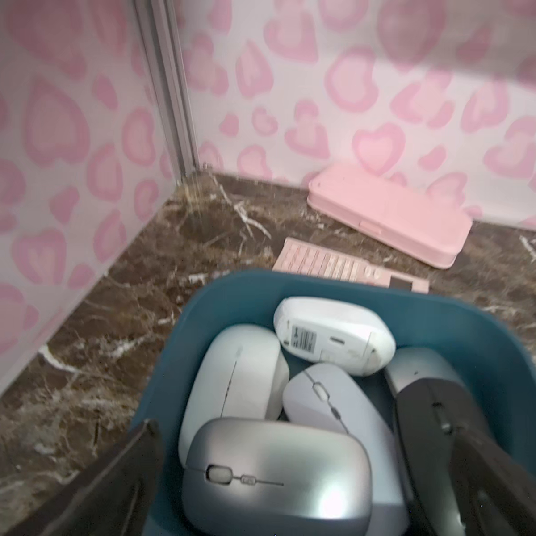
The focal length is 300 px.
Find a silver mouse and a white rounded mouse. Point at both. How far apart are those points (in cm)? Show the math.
Silver mouse: pixel (275, 477), depth ≈ 17.0 cm
White rounded mouse: pixel (334, 332), depth ≈ 23.1 cm
Gap across the image ≈ 7.6 cm
Depth gap = 23.1 - 17.0 = 6.1 cm
Straight-line distance = sqrt(gap across the image^2 + depth gap^2) = sqrt(7.6^2 + 6.1^2) = 9.7 cm
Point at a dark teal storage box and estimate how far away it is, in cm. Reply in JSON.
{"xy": [439, 322], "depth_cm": 25.4}
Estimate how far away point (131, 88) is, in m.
0.36
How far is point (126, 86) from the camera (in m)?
0.36
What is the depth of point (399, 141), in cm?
39.6
